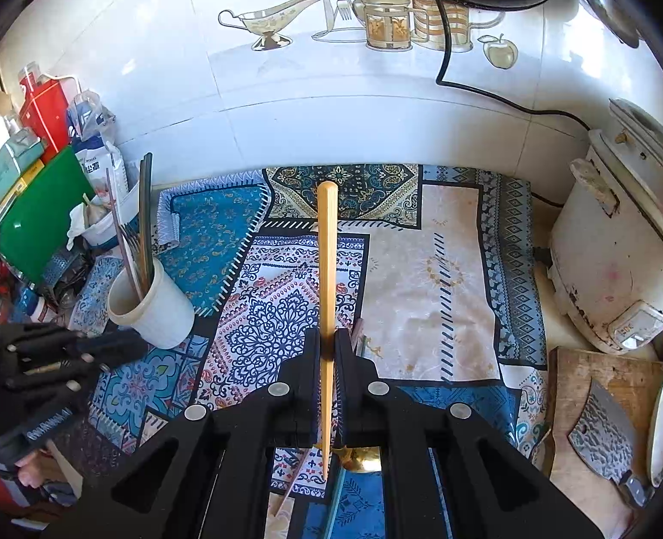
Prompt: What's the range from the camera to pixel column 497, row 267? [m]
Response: The distance between the lens and pixel column 497, row 267 is 0.315 metres.

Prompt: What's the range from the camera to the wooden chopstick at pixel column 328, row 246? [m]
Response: The distance between the lens and the wooden chopstick at pixel column 328, row 246 is 0.093 metres.

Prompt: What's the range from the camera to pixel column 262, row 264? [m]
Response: The distance between the lens and pixel column 262, row 264 is 0.357 metres.

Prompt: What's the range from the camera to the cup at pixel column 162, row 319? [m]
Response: The distance between the lens and the cup at pixel column 162, row 319 is 0.254 metres.

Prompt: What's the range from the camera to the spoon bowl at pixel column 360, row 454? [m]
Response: The distance between the lens and the spoon bowl at pixel column 360, row 454 is 0.202 metres.

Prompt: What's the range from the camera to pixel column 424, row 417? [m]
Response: The distance between the lens and pixel column 424, row 417 is 0.066 metres.

